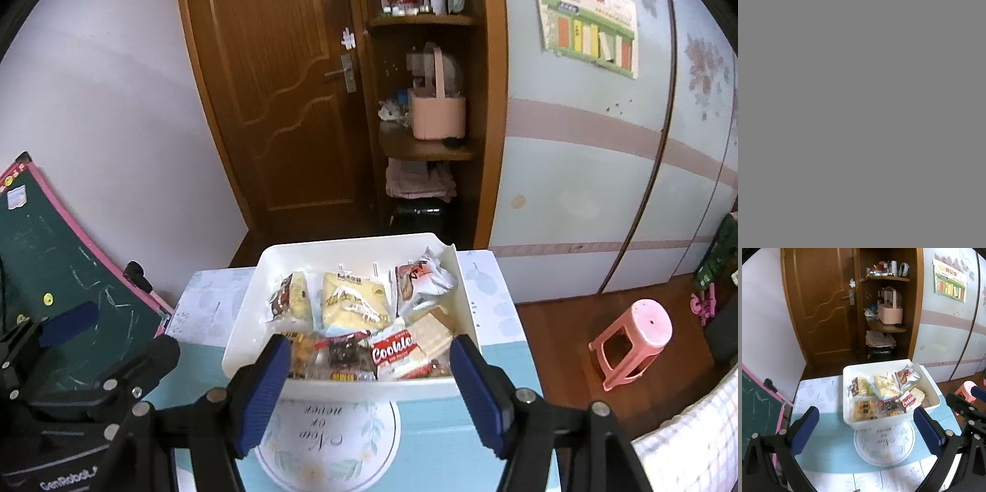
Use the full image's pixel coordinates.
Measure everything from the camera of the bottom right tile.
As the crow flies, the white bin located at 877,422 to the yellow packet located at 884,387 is 12 centimetres.
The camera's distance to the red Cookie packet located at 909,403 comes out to 35 centimetres.
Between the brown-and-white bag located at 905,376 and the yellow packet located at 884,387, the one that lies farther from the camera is the brown-and-white bag.
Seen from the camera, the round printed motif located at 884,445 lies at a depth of 30 centimetres.
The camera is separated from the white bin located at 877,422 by 30 centimetres.
